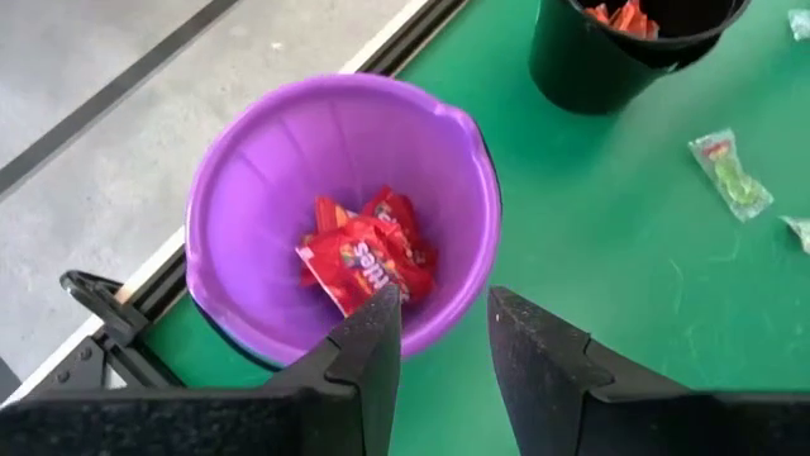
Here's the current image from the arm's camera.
For a loop over y counting up from 0 in top-left-origin pixel coordinates, which is reached first, the purple cup at (342,134) or the black cup at (595,65)? the black cup
Measuring how far the purple cup at (342,134) is from the black cup at (595,65), with the tape's end hooked on the black cup at (595,65), which way does the tape run across the photo: right or left? left
Which direction, left or right, must x grow across the image so that the black cup at (595,65) gets a larger x than the purple cup at (342,134)? right
Suppose the image is rotated 180 degrees. Which of the purple cup at (342,134) or the black cup at (595,65) would end up nearer the top edge? the purple cup
